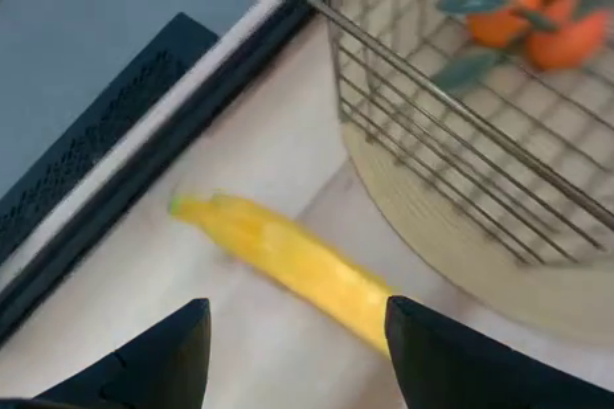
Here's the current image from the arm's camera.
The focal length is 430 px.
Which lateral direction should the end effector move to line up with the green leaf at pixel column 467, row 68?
right
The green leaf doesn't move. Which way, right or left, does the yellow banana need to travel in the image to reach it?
right
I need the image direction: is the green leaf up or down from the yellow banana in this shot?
up
